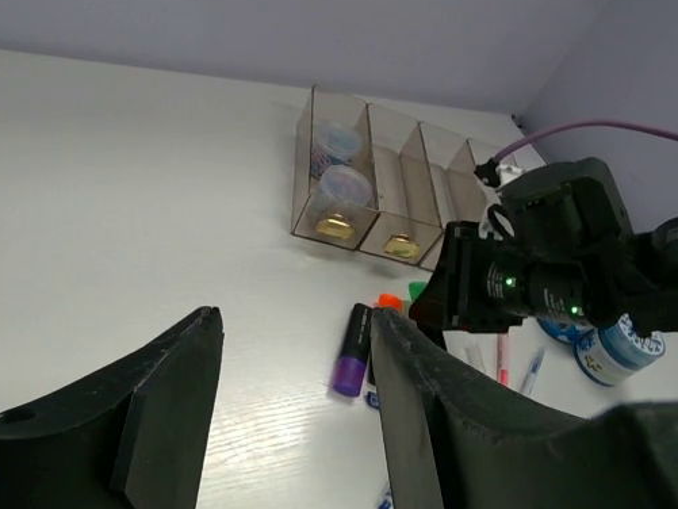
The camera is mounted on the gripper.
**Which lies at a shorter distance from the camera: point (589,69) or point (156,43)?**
point (156,43)

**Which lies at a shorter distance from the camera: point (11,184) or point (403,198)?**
point (11,184)

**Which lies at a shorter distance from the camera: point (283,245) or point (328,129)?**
point (283,245)

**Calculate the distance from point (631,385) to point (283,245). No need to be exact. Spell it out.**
forty-four centimetres

